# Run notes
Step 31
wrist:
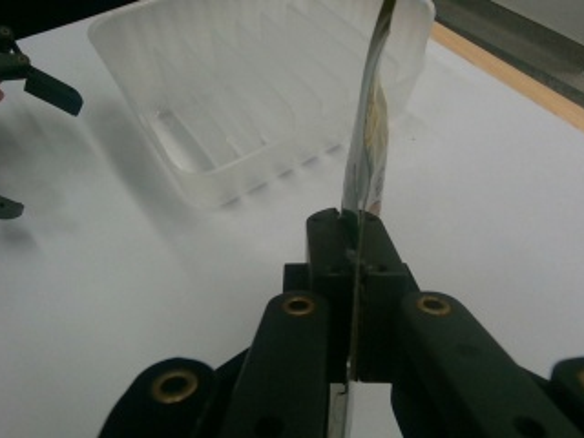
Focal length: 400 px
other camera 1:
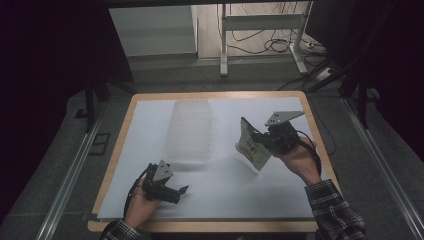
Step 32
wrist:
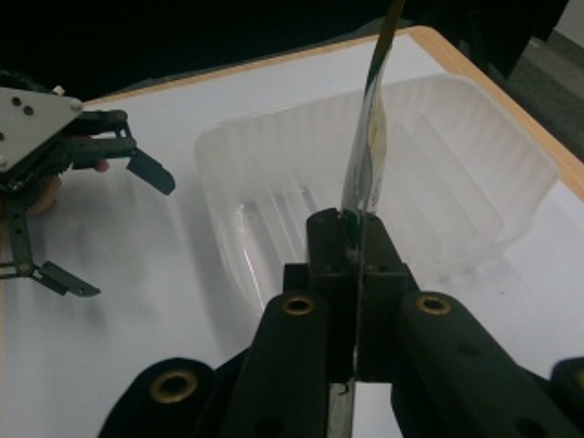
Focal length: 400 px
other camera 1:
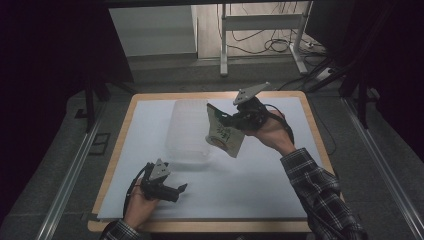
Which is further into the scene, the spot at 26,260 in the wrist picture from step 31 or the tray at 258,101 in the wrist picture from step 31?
That would be the tray at 258,101 in the wrist picture from step 31.
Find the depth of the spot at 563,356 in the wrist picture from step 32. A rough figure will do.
I'd estimate 11 in.
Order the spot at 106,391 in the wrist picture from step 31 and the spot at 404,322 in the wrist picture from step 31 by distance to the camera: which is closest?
The spot at 404,322 in the wrist picture from step 31 is nearer.
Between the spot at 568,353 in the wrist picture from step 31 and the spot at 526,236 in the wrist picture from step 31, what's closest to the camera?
The spot at 568,353 in the wrist picture from step 31 is the nearer one.
